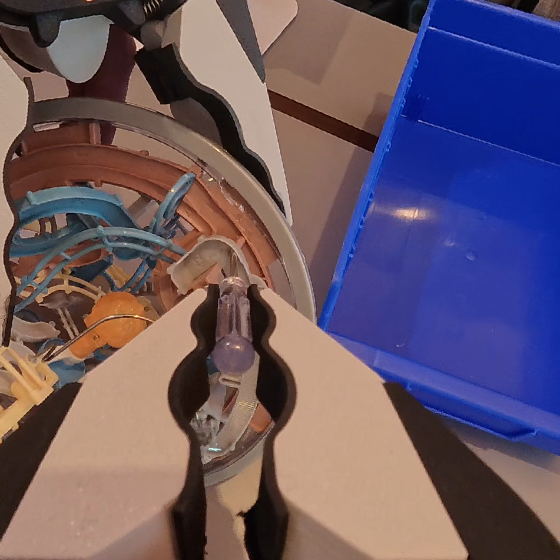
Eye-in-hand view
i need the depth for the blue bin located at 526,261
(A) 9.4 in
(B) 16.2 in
B
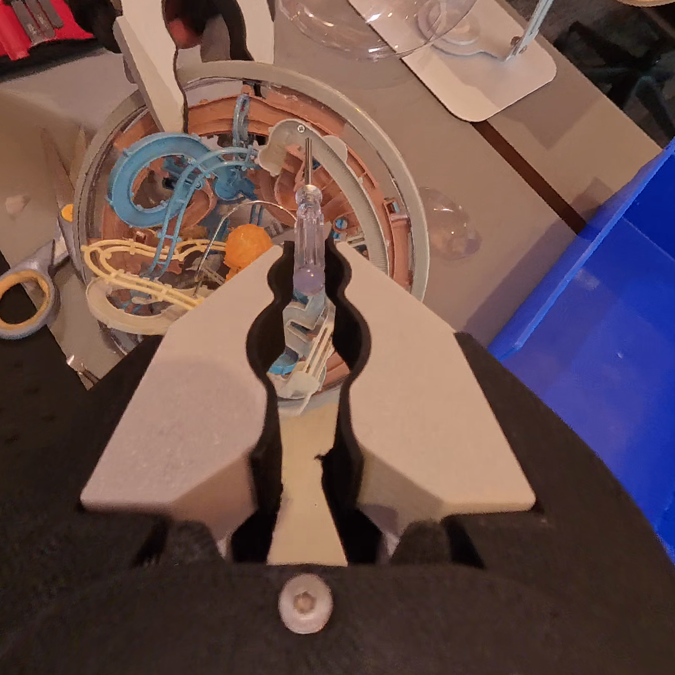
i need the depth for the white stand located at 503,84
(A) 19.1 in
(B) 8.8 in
A
